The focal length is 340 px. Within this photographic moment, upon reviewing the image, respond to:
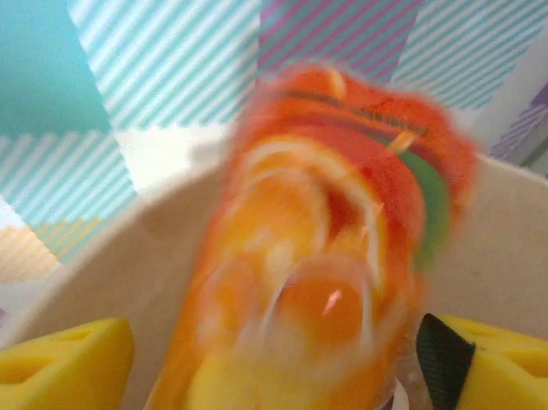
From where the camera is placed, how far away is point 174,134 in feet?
0.71

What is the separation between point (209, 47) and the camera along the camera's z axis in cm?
17.6

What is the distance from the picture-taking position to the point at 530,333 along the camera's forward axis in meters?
0.19

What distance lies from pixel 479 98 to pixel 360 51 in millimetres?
111

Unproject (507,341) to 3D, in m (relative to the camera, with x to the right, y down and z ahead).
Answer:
(0.050, 0.029, 0.073)

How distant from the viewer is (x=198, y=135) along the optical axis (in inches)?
8.74

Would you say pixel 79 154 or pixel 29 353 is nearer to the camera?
pixel 29 353

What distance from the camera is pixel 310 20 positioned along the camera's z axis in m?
0.17

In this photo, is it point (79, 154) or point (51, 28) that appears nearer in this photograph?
point (51, 28)

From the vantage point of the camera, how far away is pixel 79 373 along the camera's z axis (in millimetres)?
69

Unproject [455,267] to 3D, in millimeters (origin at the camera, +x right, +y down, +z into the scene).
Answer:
(107, 37, 201)

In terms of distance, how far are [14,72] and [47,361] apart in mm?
162

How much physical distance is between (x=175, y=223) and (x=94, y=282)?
35 mm

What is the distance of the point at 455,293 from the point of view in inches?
8.33

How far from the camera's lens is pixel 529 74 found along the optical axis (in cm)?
23.7

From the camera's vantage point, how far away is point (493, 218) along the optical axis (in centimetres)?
16.9

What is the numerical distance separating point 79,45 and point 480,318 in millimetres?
270

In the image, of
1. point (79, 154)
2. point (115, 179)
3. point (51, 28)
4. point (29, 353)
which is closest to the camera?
point (29, 353)

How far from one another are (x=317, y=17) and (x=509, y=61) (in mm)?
141

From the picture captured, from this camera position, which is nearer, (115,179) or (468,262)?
(468,262)

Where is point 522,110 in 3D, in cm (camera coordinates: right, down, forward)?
(19.5, -7.5, 26.6)

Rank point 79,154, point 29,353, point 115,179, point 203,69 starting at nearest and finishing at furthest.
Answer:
point 29,353, point 203,69, point 79,154, point 115,179

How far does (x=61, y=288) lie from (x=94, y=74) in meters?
0.12
